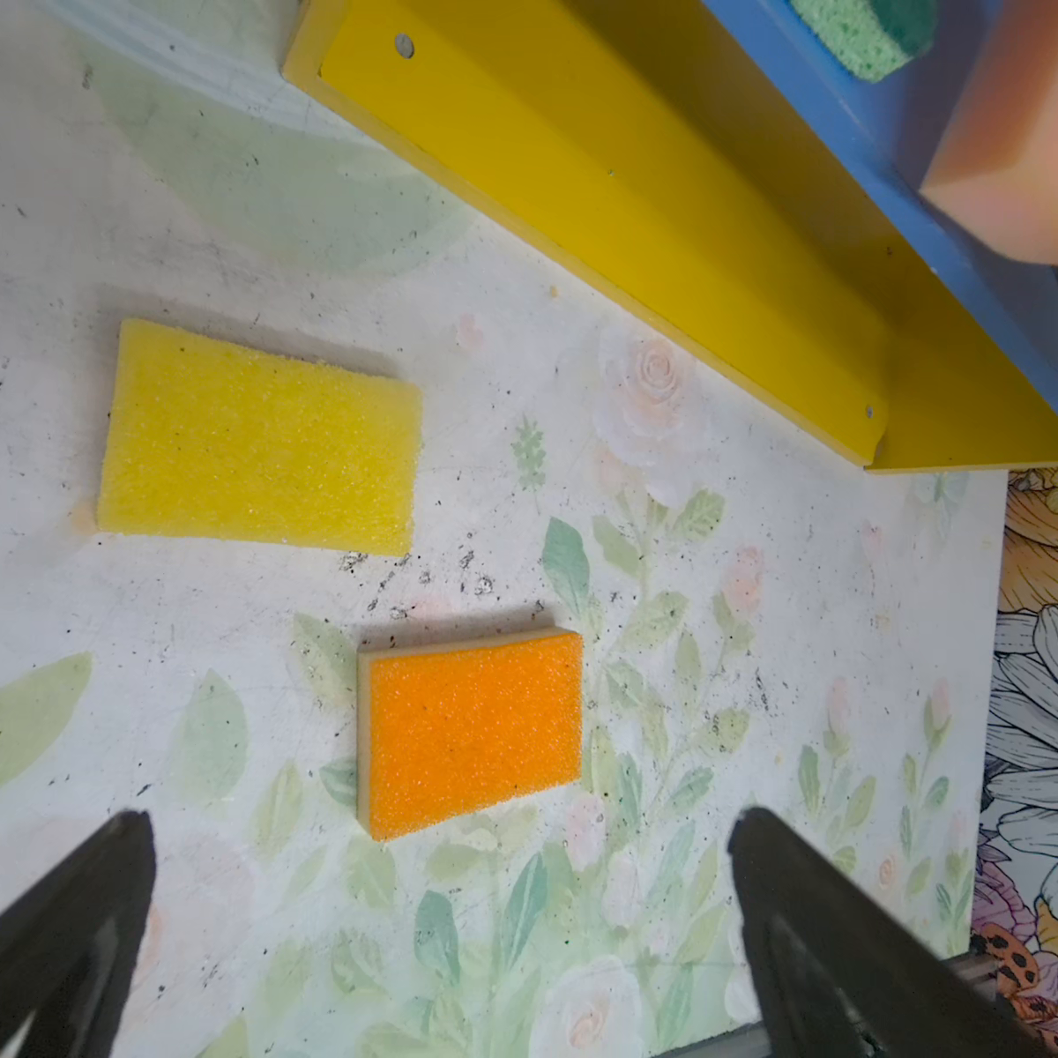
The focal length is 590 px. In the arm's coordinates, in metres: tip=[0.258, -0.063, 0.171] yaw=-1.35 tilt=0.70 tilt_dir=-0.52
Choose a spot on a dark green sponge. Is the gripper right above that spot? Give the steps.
Dark green sponge: at (869, 38)
Spot straight below the gripper: (235, 661)
Error right in the image ≈ 0.152 m
Error up in the image ≈ 0.186 m
Image right, in the arm's axes = (cos(yaw), sin(yaw)) = (cos(-1.35), sin(-1.35)) = (0.219, -0.976)
Image up, in the arm's axes = (-sin(yaw), cos(yaw)) = (0.976, 0.219)
Move = error right · image right + error up · image up = 0.152 · (0.219, -0.976) + 0.186 · (0.976, 0.219) = (0.215, -0.108) m
Target = tip + move = (0.258, -0.063) + (0.215, -0.108) = (0.473, -0.171) m
Distance to move = √(0.215² + (-0.108)²) = 0.241 m
Lined up (within 0.02 m)? 0.241 ≥ 0.02, so no
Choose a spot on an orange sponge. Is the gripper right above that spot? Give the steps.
Orange sponge: at (470, 711)
Spot straight below the gripper: (235, 661)
Error right in the image ≈ 0.097 m
Error up in the image ≈ -0.028 m
Image right, in the arm's axes = (cos(yaw), sin(yaw)) = (cos(-1.35), sin(-1.35)) = (0.219, -0.976)
Image up, in the arm's axes = (-sin(yaw), cos(yaw)) = (0.976, 0.219)
Move = error right · image right + error up · image up = 0.097 · (0.219, -0.976) + (-0.028) · (0.976, 0.219) = (-0.006, -0.101) m
Target = tip + move = (0.258, -0.063) + (-0.006, -0.101) = (0.252, -0.164) m
Distance to move = √((-0.006)² + (-0.101)²) = 0.101 m
Lined up (within 0.02 m)? 0.101 ≥ 0.02, so no
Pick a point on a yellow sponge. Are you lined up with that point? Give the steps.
Yellow sponge: at (258, 446)
Spot straight below the gripper: (235, 661)
Error right in the image ≈ 0.003 m
Error up in the image ≈ 0.077 m
Image right, in the arm's axes = (cos(yaw), sin(yaw)) = (cos(-1.35), sin(-1.35)) = (0.219, -0.976)
Image up, in the arm's axes = (-sin(yaw), cos(yaw)) = (0.976, 0.219)
Move = error right · image right + error up · image up = 0.003 · (0.219, -0.976) + 0.077 · (0.976, 0.219) = (0.076, 0.014) m
Target = tip + move = (0.258, -0.063) + (0.076, 0.014) = (0.334, -0.049) m
Distance to move = √(0.076² + 0.014²) = 0.077 m
Lined up (within 0.02 m)? 0.077 ≥ 0.02, so no
